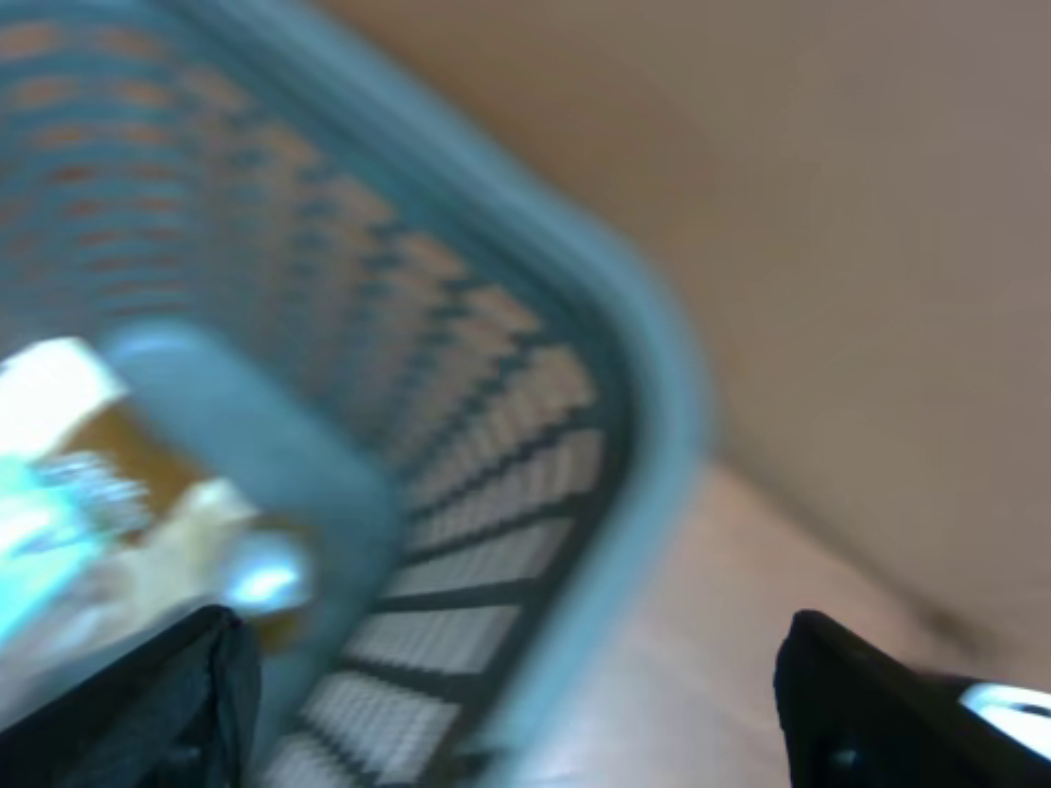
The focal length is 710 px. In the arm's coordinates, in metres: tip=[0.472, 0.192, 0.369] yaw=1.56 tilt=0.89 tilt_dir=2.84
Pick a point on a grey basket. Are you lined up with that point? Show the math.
Grey basket: pixel (152, 176)
Spot straight below the gripper: (293, 671)
Offset right in the picture ~ -0.098 m
Offset up in the picture ~ 0.211 m
Picture right, in the arm's axes = (cos(yaw), sin(yaw)) = (cos(1.56), sin(1.56)) = (0.011, 1.000)
Picture up, in the arm's axes = (-sin(yaw), cos(yaw)) = (-1.000, 0.011)
Move = offset right * picture right + offset up * picture up = -0.098 * (0.011, 1.000) + 0.211 * (-1.000, 0.011) = (-0.212, -0.096) m
New position = tip + move = (0.472, 0.192) + (-0.212, -0.096) = (0.260, 0.096) m
Length of the move = sqrt((-0.212)**2 + (-0.096)**2) = 0.233 m
Lined up (within 0.02 m)? 0.233 >= 0.02, so no
